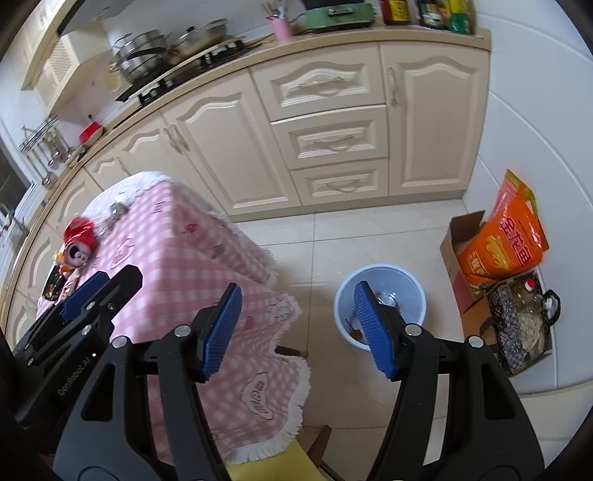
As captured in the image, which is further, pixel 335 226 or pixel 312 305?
pixel 335 226

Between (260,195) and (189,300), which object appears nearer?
(189,300)

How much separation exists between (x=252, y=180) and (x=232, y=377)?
2.792 feet

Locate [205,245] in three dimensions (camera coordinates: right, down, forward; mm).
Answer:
(-146, 28, 339)

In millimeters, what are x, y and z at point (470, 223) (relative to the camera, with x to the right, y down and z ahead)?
(681, -17, 719)

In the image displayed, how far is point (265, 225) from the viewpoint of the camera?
3.919ft

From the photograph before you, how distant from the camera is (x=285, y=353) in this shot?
0.622 metres

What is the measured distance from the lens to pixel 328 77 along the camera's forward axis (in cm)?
60.0

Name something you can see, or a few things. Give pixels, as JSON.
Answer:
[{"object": "bin", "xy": [381, 296]}, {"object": "cardboard box", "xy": [460, 255]}, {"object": "dark tote", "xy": [518, 326]}, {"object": "can", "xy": [77, 241]}, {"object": "yellow chair seat", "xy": [270, 466]}, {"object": "orange bag", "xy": [507, 241]}]

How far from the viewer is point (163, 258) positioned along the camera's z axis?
0.212 m

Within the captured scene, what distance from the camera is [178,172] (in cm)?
96.2

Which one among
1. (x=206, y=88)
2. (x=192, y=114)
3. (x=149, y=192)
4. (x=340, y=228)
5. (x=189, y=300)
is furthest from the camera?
(x=340, y=228)

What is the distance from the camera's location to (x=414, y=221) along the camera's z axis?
970 millimetres

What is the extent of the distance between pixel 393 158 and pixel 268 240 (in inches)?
27.35

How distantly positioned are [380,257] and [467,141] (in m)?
0.623

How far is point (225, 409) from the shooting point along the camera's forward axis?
8.29 inches

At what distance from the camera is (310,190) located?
1009 mm

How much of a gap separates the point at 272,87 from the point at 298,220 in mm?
672
